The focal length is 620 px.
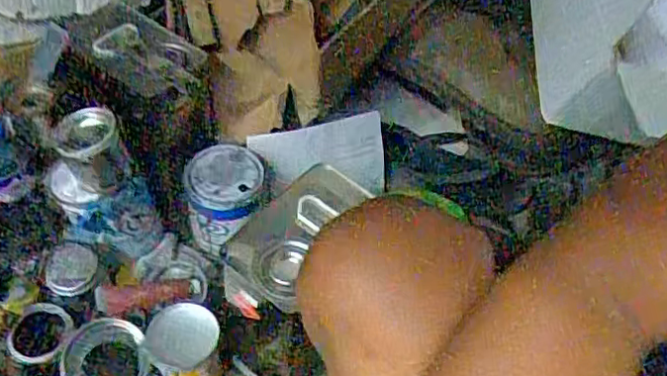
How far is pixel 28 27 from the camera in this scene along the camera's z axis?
765 mm

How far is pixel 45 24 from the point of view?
2.513ft

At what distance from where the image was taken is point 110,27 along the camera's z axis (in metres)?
0.795

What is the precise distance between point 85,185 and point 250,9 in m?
0.292

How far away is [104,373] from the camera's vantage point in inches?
26.67

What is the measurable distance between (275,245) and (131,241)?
258mm

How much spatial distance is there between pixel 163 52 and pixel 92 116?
12.5cm

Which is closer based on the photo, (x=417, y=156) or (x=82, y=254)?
(x=82, y=254)

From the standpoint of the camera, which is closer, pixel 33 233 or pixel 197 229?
pixel 33 233

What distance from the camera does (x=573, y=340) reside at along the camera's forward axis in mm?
335

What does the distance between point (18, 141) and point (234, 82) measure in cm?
26.9

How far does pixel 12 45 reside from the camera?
2.531ft

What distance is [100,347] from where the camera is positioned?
0.689 meters

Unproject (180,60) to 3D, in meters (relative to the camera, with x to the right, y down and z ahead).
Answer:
(-0.192, -0.159, 0.778)

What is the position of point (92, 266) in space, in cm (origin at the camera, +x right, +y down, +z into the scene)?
(-27.8, 9.1, 71.5)

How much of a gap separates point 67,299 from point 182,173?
0.672 feet

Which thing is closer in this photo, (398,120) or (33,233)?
(33,233)

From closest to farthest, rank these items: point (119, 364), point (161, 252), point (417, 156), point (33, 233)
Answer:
1. point (119, 364)
2. point (33, 233)
3. point (161, 252)
4. point (417, 156)

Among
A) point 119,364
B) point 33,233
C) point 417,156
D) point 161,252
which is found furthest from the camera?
point 417,156

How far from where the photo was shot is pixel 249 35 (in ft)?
2.699

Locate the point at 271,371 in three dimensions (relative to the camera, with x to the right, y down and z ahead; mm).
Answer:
(-74, 220, 743)

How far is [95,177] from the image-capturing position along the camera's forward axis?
0.748 meters

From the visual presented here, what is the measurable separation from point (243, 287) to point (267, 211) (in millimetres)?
176
